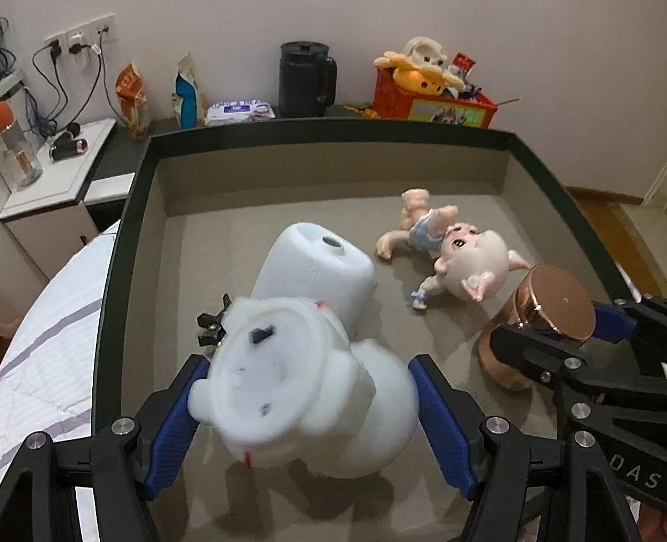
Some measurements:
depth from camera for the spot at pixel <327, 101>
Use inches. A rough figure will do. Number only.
32

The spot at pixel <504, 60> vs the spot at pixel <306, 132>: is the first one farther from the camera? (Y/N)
Y

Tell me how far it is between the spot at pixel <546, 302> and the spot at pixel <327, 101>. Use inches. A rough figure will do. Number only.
33

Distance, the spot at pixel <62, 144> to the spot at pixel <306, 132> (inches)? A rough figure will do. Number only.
35

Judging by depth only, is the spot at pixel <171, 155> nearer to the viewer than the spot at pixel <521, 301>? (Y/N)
N

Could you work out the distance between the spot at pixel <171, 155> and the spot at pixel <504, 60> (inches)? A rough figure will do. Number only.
49

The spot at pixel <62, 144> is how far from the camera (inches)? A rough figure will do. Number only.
25

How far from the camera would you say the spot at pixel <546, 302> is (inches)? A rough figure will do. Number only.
5

